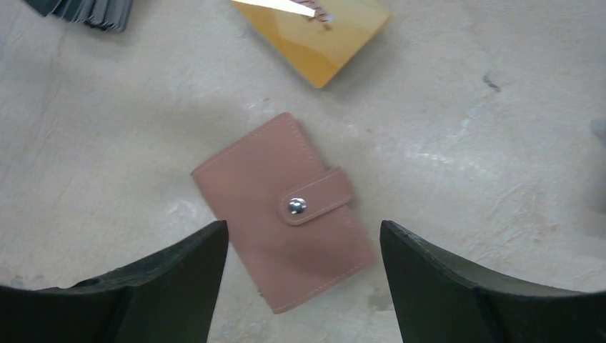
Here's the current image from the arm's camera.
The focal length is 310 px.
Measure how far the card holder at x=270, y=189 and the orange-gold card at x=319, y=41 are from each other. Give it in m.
0.089 m
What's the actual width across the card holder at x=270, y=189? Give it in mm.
82 mm
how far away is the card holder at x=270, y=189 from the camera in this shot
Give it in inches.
7.5 in
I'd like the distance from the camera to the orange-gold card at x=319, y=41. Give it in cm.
16.5 cm
